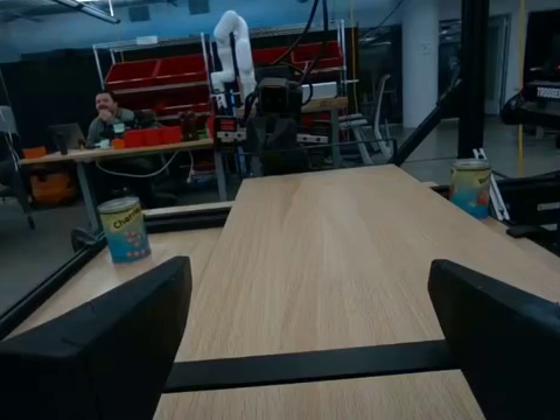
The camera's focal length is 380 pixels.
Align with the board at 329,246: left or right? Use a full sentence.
Horizontally, the board at 329,246 is offset from the gripper to the right.

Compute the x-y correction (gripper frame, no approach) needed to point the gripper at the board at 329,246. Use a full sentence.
The sideways and vertical offset from the gripper's axis to the board at 329,246 is 2.1 centimetres right and 5.8 centimetres down.

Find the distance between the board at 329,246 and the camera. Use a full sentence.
From the lens, the board at 329,246 is about 26.8 centimetres away.

